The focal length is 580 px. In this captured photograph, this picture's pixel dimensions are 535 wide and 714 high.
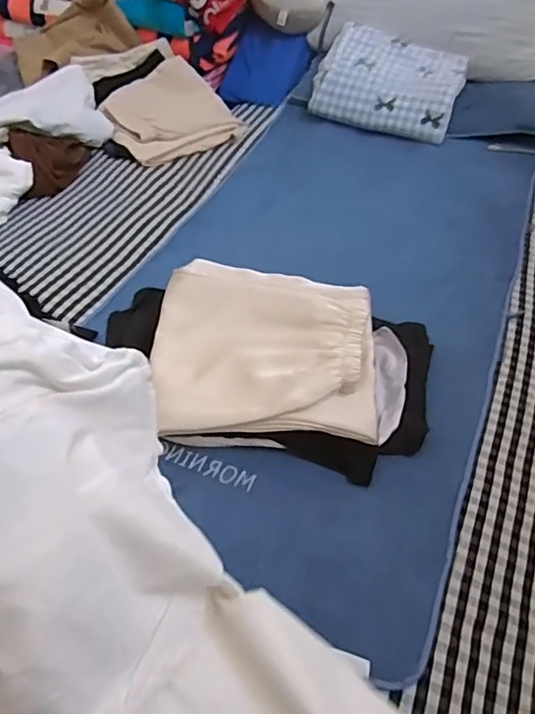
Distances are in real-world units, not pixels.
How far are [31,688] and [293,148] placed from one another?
1.382 meters

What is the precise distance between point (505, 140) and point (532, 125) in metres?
0.100

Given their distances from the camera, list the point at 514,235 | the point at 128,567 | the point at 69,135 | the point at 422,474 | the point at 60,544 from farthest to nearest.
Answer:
the point at 69,135
the point at 514,235
the point at 422,474
the point at 128,567
the point at 60,544

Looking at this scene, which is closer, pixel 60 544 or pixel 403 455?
pixel 60 544

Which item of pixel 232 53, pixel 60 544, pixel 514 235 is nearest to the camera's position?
pixel 60 544

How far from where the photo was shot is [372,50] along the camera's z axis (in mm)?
1577

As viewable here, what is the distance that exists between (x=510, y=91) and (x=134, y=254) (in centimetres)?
115.8

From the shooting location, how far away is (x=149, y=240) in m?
1.192

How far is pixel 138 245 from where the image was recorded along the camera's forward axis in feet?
3.875

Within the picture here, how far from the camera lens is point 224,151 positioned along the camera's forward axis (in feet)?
4.718

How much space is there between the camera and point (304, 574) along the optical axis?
2.259 feet

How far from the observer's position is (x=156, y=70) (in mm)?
1587

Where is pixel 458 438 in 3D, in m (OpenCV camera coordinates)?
(0.274, 0.117, 0.850)

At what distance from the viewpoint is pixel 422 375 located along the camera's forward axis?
0.895 meters

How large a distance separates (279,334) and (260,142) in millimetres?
811

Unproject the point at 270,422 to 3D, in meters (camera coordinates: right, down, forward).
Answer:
(0.003, 0.088, 0.782)

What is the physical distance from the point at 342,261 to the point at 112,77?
908 mm

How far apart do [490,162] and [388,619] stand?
3.872ft

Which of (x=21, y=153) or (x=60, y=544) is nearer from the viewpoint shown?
(x=60, y=544)

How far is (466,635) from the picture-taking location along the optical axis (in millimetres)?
663

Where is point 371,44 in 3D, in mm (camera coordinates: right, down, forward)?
(284, -858, 1587)

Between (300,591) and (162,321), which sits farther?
(162,321)

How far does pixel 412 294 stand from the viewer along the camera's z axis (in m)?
1.085
